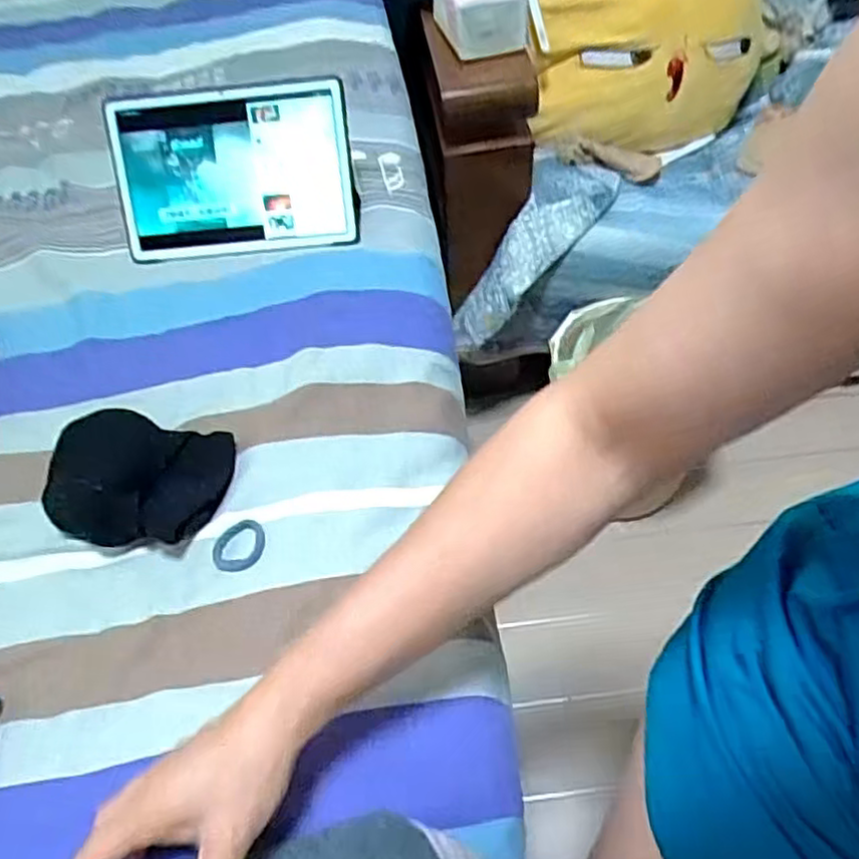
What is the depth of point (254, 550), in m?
0.508
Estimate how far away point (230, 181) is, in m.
0.703
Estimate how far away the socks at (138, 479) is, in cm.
54.5
